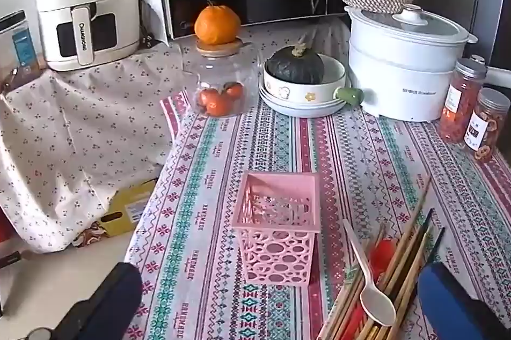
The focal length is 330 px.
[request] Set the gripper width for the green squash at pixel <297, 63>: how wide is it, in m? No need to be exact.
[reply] Something like 0.10m.
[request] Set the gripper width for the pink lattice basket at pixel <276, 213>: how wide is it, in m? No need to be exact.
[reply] Something like 0.07m.
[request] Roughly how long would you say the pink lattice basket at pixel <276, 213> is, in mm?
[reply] Best guess, 117mm.
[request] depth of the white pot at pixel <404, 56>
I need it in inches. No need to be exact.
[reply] It's roughly 19in from the lens.
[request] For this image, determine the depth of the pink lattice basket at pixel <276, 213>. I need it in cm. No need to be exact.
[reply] 35cm, roughly.
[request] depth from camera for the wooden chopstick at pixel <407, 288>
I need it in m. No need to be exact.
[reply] Approximately 0.32m.
